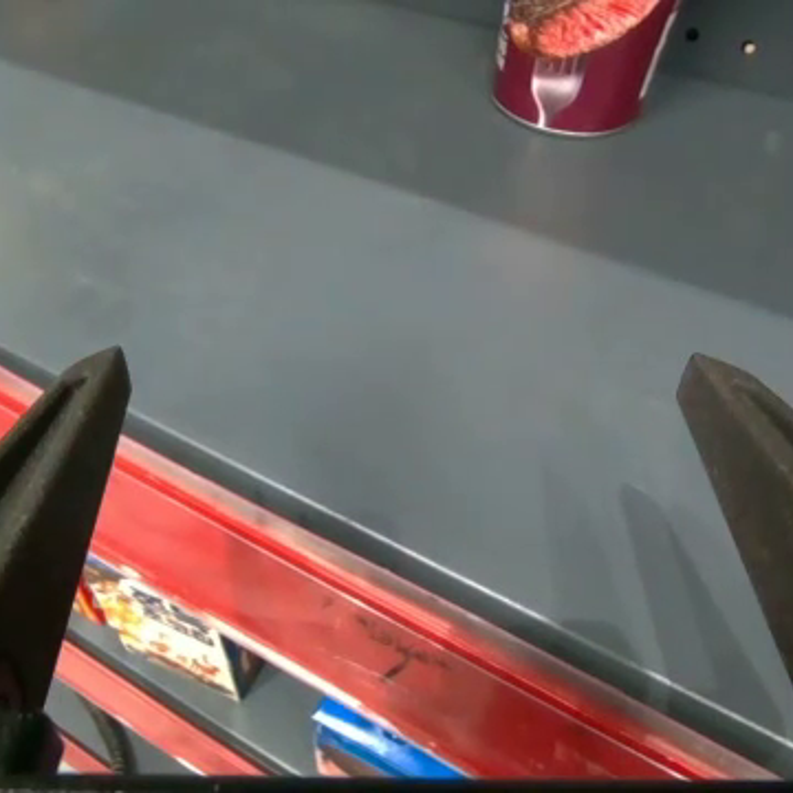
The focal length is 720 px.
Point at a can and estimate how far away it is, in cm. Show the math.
Location: (578, 45)
Edges: (498, 68), (655, 68)
Size in pixels = 655 - 498 = 157 px
Actual size ≈ 7.2 cm
Depth = focal length * actual size / size in pixels = 720 * 7.2 / 157 = 33.0 cm
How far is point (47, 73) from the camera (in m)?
0.367
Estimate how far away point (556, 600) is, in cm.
18.7
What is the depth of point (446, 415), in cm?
22.6
